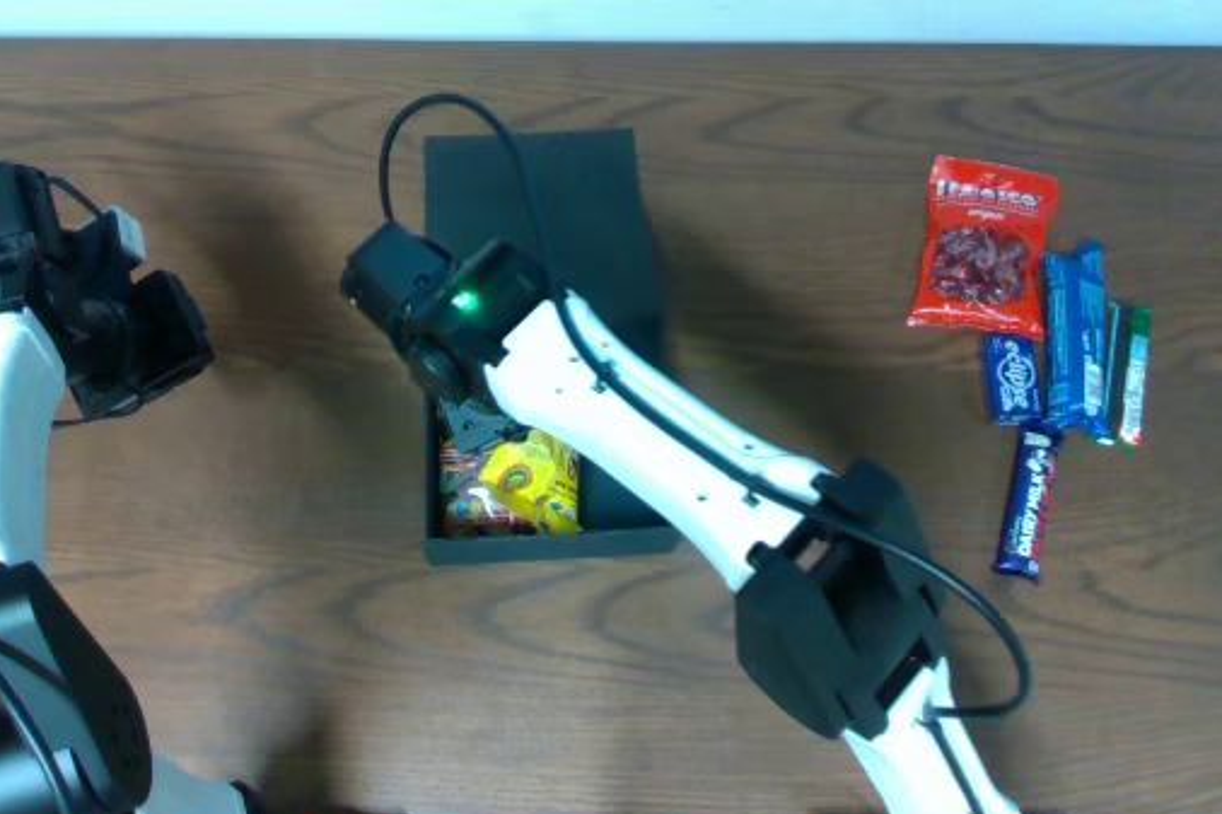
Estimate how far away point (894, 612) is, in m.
0.529
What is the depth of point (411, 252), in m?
0.643
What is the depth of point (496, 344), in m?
0.558
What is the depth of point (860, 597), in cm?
53.2
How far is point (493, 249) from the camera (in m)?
0.589
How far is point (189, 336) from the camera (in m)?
0.735
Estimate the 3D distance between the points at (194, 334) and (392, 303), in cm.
16.8
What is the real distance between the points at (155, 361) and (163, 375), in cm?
1.1
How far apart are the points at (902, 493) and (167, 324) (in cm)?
49.6
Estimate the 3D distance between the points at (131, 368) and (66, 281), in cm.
11.1
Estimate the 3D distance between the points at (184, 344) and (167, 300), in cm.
3.2
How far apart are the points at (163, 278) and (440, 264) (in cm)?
22.0
